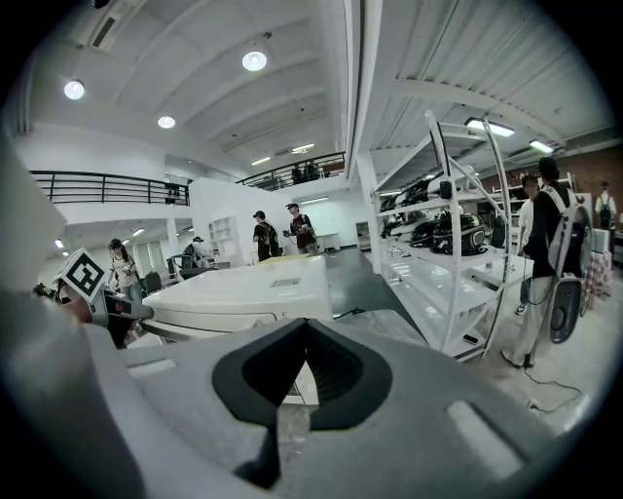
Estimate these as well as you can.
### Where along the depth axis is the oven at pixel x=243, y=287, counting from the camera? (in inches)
The camera is 9.5 in from the oven at pixel x=243, y=287.

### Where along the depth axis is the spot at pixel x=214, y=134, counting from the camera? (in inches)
The camera is 173.3 in from the spot at pixel x=214, y=134.

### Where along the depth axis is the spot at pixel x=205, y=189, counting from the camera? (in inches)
The camera is 161.2 in from the spot at pixel x=205, y=189.

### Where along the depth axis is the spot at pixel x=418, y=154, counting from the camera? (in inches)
The camera is 34.4 in from the spot at pixel x=418, y=154.

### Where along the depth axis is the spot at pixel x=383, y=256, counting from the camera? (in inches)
The camera is 104.6 in from the spot at pixel x=383, y=256.

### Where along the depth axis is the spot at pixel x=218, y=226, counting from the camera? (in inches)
The camera is 162.7 in from the spot at pixel x=218, y=226.

